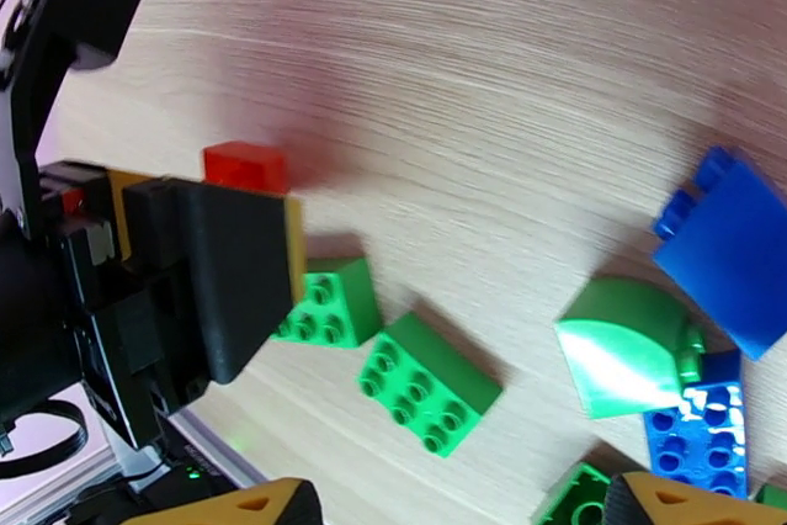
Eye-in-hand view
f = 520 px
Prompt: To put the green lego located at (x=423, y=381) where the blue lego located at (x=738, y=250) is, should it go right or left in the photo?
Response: right

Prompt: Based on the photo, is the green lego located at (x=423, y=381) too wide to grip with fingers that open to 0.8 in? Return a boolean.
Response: true

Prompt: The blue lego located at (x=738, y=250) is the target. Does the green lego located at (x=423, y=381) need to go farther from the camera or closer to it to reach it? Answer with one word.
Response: closer

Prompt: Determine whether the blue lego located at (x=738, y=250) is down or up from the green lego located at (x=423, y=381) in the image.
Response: up

